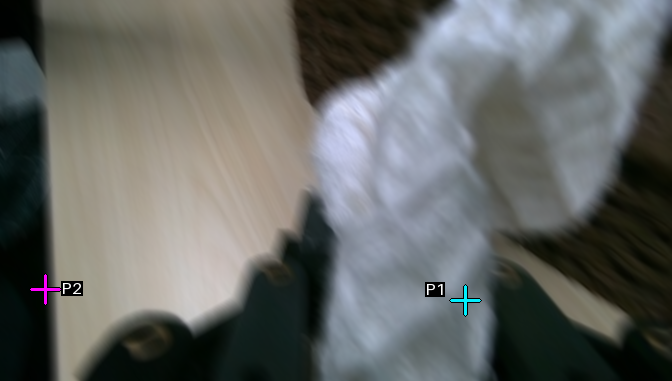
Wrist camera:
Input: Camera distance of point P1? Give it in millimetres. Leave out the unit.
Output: 60
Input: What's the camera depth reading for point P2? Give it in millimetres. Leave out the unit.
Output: 188
